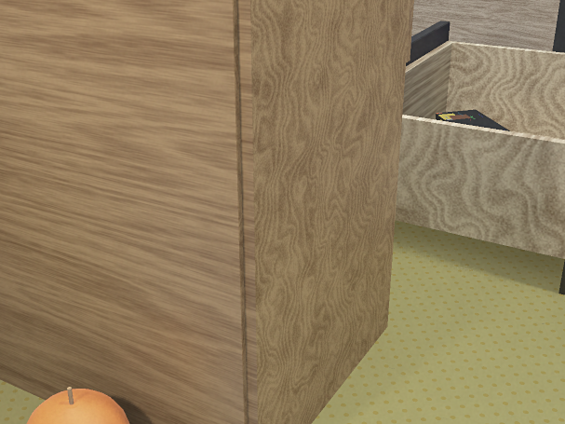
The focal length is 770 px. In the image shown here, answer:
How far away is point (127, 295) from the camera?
16.32 inches

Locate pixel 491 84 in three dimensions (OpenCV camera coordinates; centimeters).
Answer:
(23.8, -14.6, 89.6)

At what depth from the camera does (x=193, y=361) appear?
0.408 metres

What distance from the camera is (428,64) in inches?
33.22

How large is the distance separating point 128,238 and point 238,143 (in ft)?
0.304

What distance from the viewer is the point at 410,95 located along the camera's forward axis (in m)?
0.813

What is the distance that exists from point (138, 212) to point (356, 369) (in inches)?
8.51

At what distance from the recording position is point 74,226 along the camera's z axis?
41.4 cm

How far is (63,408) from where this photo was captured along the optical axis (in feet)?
1.322

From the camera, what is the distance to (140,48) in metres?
0.346

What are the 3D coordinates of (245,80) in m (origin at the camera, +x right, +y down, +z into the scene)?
(-0.016, -0.056, 0.329)

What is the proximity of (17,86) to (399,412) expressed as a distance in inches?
11.82

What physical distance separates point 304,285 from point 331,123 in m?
0.089

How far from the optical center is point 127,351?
433 mm

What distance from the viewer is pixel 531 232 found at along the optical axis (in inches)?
25.18

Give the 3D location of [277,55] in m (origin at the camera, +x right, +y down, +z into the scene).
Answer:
(-0.002, -0.069, 0.343)
